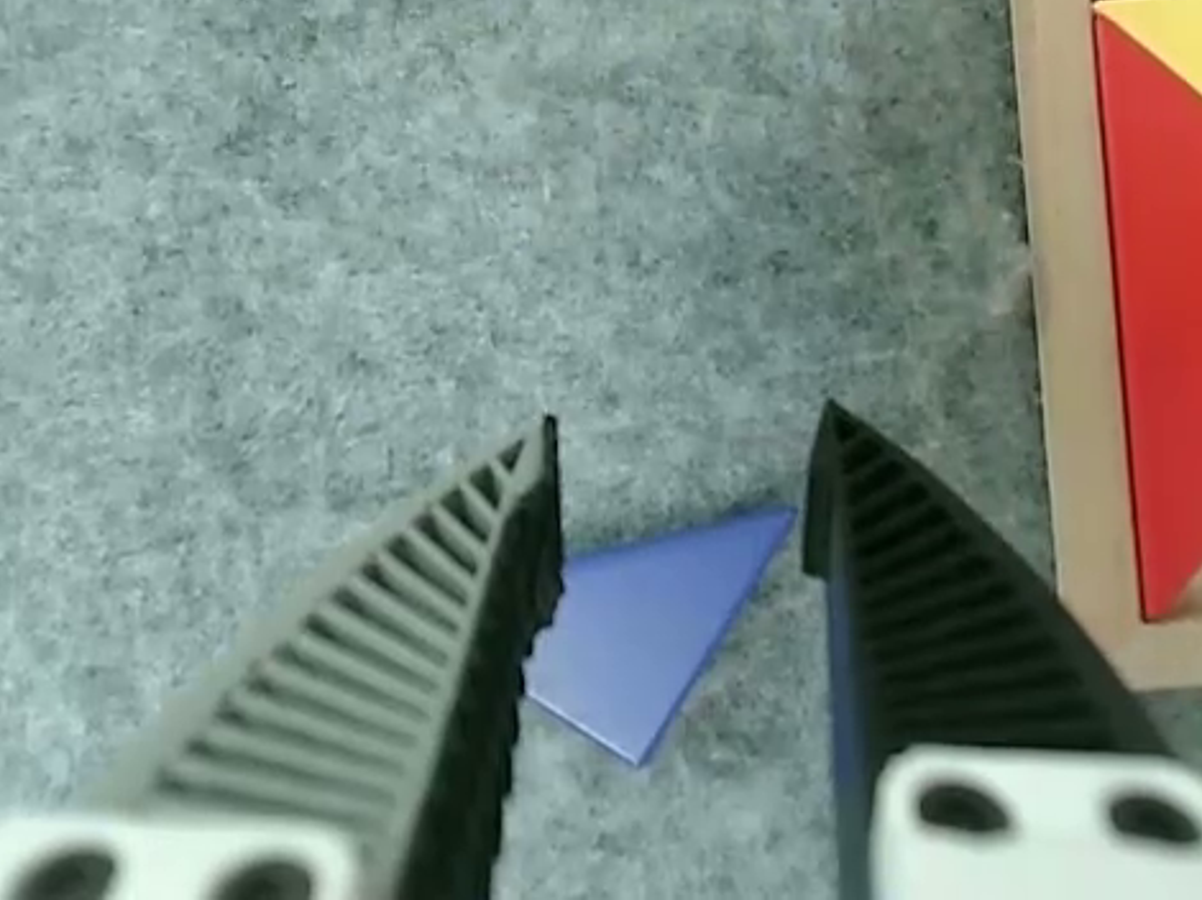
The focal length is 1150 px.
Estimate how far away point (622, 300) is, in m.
0.18
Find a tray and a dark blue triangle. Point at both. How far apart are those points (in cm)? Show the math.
Tray: at (1052, 262), depth: about 18.0 cm
Dark blue triangle: at (648, 627), depth: about 17.5 cm
Gap in the image plane: about 8.4 cm
Depth gap = 18.0 - 17.5 = 0.5 cm
Straight-line distance = sqrt(gap in the image plane^2 + depth gap^2) = sqrt(8.4^2 + 0.5^2) = 8.4 cm
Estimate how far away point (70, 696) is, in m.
0.19
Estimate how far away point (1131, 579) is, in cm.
18.0
